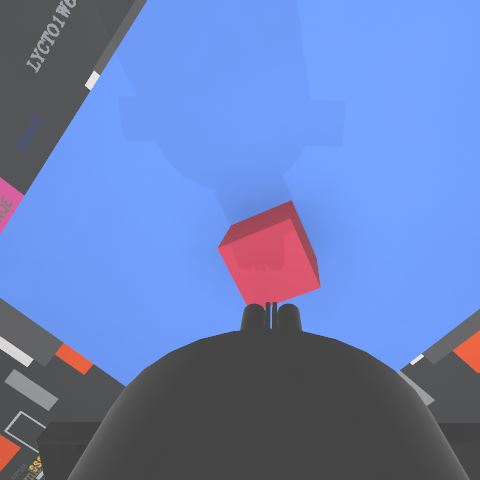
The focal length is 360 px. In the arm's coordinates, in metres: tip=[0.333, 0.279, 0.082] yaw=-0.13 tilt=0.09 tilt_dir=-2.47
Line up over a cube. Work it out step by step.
Cube: at (270, 256)
Spot straight below the gripper: (276, 285)
Gap right in the picture ≈ -0.002 m
Gap up in the picture ≈ 0.014 m
Picture right, in the arm's axes = (cos(yaw), sin(yaw)) = (cos(-0.13), sin(-0.13)) = (0.992, -0.130)
Picture up, in the arm's axes = (-sin(yaw), cos(yaw)) = (0.130, 0.992)
Move = gap right * picture right + gap up * picture up = -0.002 * (0.992, -0.130) + 0.014 * (0.130, 0.992) = (0.000, 0.014) m
New position = tip + move = (0.333, 0.279) + (0.000, 0.014) = (0.333, 0.293) m
Length of the move = sqrt(0.000^2 + 0.014^2) = 0.014 m
Lined up before the move (within 0.02 m)? 0.014 < 0.02, so yes
